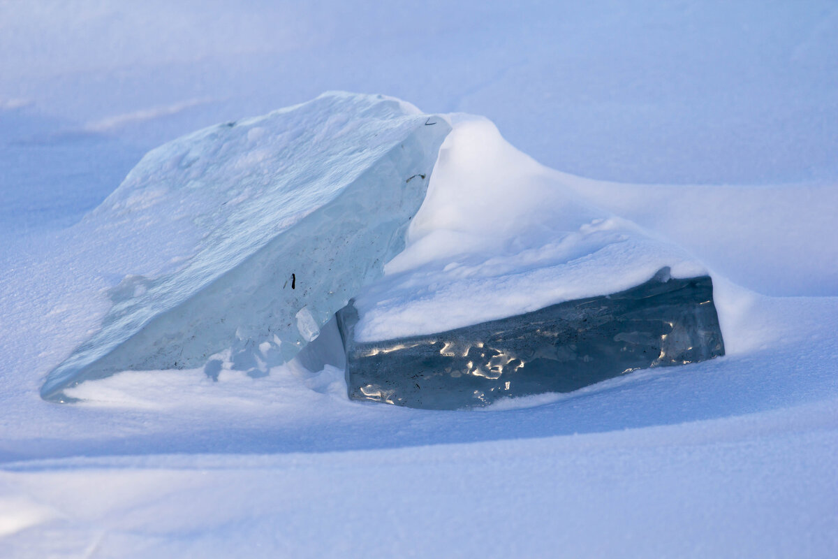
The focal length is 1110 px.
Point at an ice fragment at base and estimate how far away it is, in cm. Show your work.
Pixel: (252, 234)
Edge pixels: (41, 391), (433, 117)
Size in pixels = sqrt((433 - 41)^2 + (391 - 117)^2) = 478 px
Actual size ≈ 65.0 cm
Depth = focal length * actual size / size in pixels = 1110 * 65.0 / 478 = 150.9 cm
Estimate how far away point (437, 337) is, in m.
1.404
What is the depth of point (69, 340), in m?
1.446
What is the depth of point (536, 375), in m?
1.419
